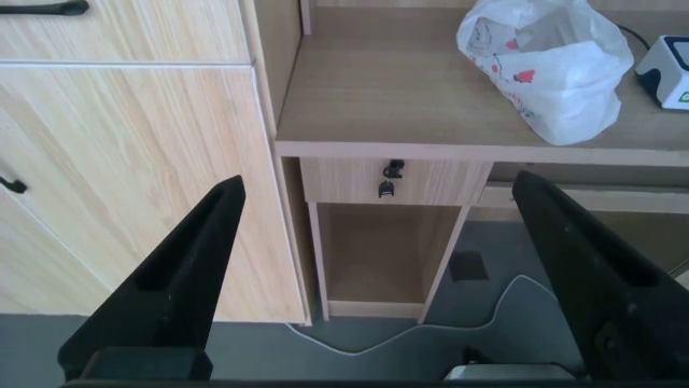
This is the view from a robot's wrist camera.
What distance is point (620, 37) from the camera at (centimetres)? 52.1 centimeters
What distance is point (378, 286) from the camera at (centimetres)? 98.6 centimeters
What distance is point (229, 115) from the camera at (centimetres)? 45.6 centimeters
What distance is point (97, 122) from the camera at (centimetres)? 47.6 centimeters
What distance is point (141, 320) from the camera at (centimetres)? 7.4 centimeters
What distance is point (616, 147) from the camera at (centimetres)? 47.8 centimeters
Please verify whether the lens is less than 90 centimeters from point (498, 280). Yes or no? no
